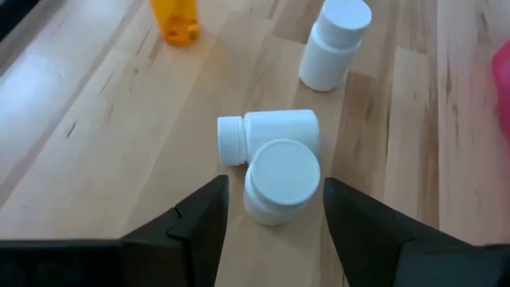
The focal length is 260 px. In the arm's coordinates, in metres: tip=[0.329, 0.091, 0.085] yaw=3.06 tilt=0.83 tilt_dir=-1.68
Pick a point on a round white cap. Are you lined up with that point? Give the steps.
Round white cap: at (277, 181)
Spot straight below the gripper: (276, 201)
Offset right in the picture ≈ 0.001 m
Offset up in the picture ≈ 0.009 m
Picture right, in the arm's axes = (cos(yaw), sin(yaw)) = (cos(3.06), sin(3.06)) = (-0.997, 0.082)
Picture up, in the arm's axes = (-sin(yaw), cos(yaw)) = (-0.082, -0.997)
Move = offset right × picture right + offset up × picture up = 0.001 × (-0.997, 0.082) + 0.009 × (-0.082, -0.997) = (-0.002, -0.009) m
New position = tip + move = (0.329, 0.091) + (-0.002, -0.009) = (0.327, 0.082) m
Distance to move = √((-0.002)² + (-0.009)²) = 0.009 m
Lined up (within 0.02 m)? 0.009 < 0.02, so yes
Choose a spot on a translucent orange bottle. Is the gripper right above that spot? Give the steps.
Translucent orange bottle: at (177, 19)
Spot straight below the gripper: (276, 201)
Offset right in the picture ≈ -0.078 m
Offset up in the picture ≈ 0.168 m
Picture right, in the arm's axes = (cos(yaw), sin(yaw)) = (cos(3.06), sin(3.06)) = (-0.997, 0.082)
Picture up, in the arm's axes = (-sin(yaw), cos(yaw)) = (-0.082, -0.997)
Move = offset right × picture right + offset up × picture up = -0.078 × (-0.997, 0.082) + 0.168 × (-0.082, -0.997) = (0.064, -0.174) m
New position = tip + move = (0.329, 0.091) + (0.064, -0.174) = (0.393, -0.083) m
Distance to move = √(0.064² + (-0.174)²) = 0.185 m
Lined up (within 0.02 m)? 0.185 ≥ 0.02, so no
